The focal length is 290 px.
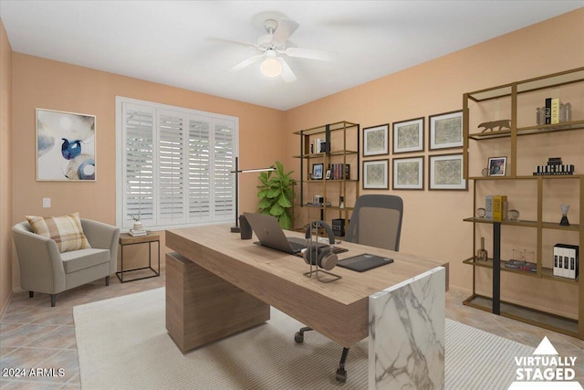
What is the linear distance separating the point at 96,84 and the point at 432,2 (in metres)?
4.15

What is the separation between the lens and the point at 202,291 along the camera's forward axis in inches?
86.6

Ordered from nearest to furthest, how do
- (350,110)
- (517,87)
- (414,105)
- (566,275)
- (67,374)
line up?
(67,374) → (566,275) → (517,87) → (414,105) → (350,110)

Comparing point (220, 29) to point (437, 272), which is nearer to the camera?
point (437, 272)

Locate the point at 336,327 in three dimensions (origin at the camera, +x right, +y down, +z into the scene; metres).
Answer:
(0.14, 0.43, 0.94)

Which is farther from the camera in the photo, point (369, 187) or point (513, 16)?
point (369, 187)

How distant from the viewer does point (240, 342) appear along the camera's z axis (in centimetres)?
234

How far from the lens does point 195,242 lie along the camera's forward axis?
1.94 metres

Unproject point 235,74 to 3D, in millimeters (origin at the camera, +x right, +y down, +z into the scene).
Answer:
(-791, -1699, 4078)

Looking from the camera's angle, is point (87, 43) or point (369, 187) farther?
point (369, 187)

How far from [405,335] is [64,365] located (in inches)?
92.7

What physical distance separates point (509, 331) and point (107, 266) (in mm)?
4302

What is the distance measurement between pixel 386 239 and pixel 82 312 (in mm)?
3015

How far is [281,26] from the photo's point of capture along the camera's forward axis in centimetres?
251

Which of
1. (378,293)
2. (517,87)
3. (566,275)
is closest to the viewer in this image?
(378,293)

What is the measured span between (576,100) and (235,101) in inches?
180

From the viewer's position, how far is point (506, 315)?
278cm

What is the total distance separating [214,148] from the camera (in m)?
5.02

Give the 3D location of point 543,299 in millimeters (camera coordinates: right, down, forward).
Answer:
(2462, 1019, 2832)

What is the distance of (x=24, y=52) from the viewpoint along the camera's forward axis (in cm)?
346

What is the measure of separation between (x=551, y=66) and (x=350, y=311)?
11.0 ft

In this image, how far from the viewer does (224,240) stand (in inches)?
78.6

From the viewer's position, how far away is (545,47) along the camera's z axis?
280cm
